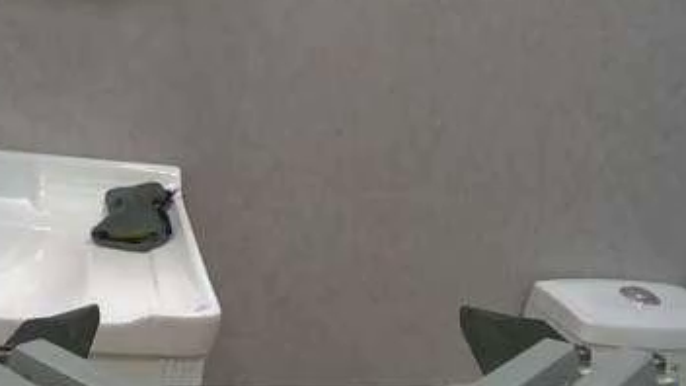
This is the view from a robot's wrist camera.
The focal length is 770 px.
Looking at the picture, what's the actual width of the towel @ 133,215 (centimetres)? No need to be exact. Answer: 9 centimetres.
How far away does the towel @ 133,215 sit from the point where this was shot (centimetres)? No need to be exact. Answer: 98 centimetres.
